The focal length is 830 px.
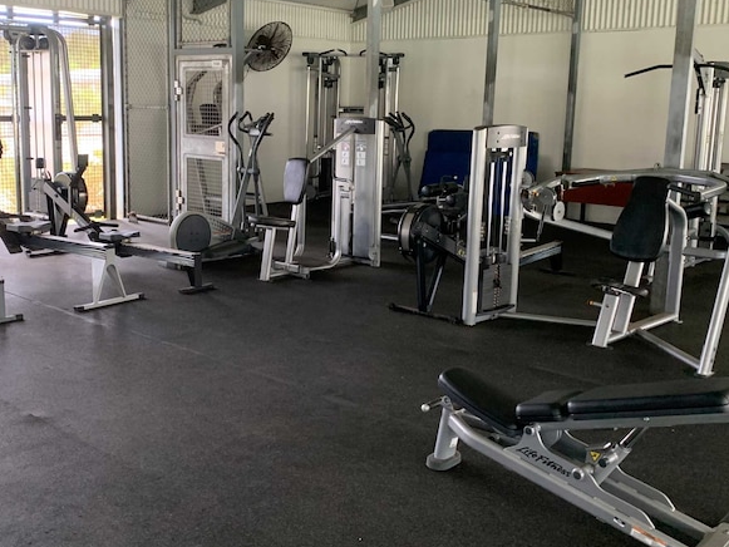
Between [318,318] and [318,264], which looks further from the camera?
[318,264]

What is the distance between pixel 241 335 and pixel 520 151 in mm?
2147

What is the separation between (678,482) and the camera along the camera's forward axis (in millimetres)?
3263

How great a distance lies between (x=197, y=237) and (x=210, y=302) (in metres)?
1.11

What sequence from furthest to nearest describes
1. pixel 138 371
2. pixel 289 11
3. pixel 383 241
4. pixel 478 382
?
pixel 289 11, pixel 383 241, pixel 138 371, pixel 478 382

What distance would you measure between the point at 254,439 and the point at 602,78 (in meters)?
7.81

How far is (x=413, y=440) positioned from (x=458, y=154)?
7.50 metres

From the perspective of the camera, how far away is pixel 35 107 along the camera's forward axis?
24.5 feet

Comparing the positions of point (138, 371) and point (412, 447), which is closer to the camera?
point (412, 447)

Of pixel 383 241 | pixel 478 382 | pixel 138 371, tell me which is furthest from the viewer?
pixel 383 241

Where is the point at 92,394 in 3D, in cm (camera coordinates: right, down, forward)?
(-132, 59, 398)

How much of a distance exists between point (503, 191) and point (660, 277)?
132cm

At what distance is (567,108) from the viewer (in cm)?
1019

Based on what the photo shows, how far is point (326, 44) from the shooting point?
11906 mm

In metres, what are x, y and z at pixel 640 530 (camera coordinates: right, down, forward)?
(0.85, 0.79, 2.64)

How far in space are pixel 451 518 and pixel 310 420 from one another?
3.35ft

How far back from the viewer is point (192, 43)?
8994 millimetres

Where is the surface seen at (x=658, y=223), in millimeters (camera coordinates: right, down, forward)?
(1631, -276, 4763)

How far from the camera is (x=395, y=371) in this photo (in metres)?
4.51

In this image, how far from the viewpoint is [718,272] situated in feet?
24.9

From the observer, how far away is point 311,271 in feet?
22.8

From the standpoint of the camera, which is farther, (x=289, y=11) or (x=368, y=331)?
(x=289, y=11)

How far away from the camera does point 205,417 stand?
3.75 metres
